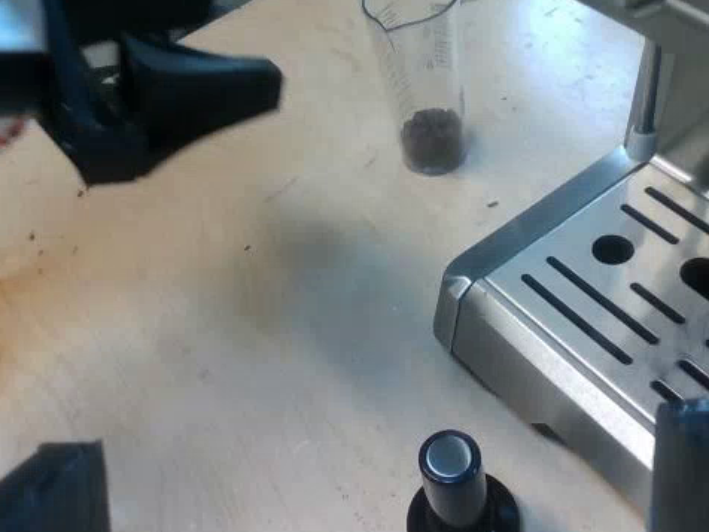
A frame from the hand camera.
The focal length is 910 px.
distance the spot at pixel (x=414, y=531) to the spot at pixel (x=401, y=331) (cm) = 12
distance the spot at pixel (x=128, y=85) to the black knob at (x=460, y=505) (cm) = 21
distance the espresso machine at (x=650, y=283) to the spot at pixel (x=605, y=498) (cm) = 10
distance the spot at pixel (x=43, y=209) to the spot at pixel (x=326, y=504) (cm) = 30
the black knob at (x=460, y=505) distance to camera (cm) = 36
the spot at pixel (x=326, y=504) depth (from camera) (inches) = 17
